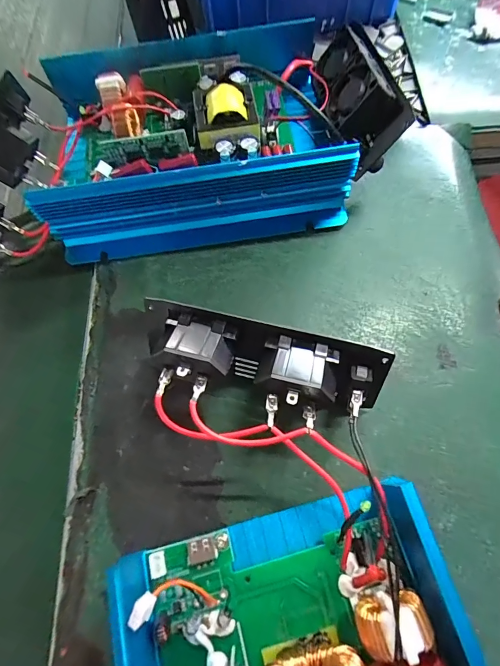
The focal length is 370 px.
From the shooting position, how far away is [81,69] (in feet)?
0.919

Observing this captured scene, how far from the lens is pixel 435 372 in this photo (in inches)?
9.31

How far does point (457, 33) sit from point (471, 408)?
0.355 meters

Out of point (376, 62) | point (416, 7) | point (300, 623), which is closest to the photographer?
point (300, 623)

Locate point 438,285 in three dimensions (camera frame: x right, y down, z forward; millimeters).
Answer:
(135, -34, 261)

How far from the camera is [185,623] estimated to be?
176 millimetres

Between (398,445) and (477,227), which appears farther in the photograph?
(477,227)

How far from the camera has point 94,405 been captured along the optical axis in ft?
0.768

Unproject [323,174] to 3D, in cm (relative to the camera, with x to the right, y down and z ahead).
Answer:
(4.8, -10.5, 24.2)

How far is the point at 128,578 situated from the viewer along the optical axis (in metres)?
0.177

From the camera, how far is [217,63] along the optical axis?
0.289 metres

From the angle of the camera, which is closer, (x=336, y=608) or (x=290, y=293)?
(x=336, y=608)

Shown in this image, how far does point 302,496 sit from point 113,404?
0.423 feet

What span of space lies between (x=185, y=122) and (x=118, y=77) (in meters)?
0.060

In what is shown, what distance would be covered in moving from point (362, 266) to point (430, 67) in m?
0.229

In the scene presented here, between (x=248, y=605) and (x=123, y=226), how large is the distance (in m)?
0.243

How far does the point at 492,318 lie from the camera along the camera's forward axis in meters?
0.250

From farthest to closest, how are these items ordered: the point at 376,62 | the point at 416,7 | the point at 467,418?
1. the point at 416,7
2. the point at 376,62
3. the point at 467,418

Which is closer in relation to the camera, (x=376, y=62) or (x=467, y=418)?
(x=467, y=418)

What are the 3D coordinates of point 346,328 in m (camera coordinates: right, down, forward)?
(0.066, -0.003, 0.251)

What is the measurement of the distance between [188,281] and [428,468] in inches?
7.75

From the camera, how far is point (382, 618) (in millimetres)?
152

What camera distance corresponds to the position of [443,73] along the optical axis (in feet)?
1.110
